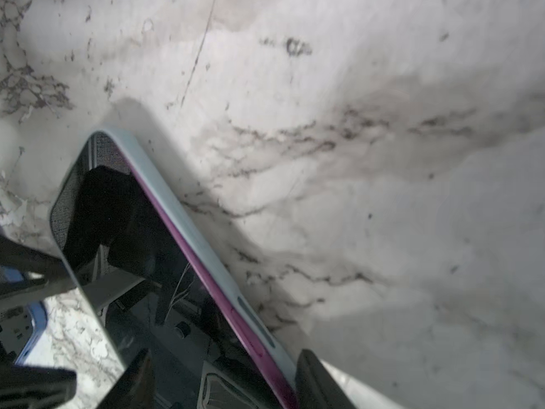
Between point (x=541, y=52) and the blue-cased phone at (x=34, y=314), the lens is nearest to point (x=541, y=52).
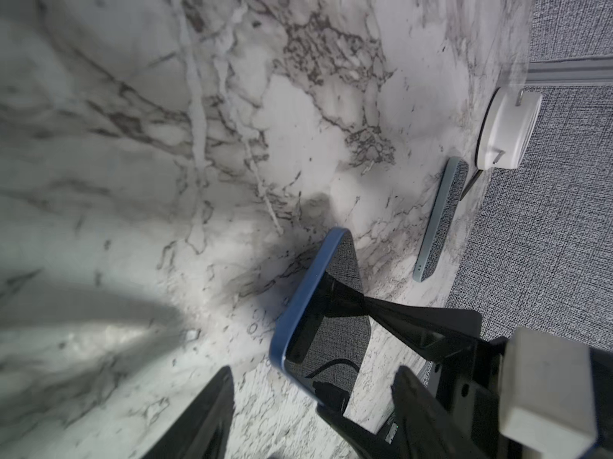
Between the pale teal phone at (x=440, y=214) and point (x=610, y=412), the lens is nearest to point (x=610, y=412).
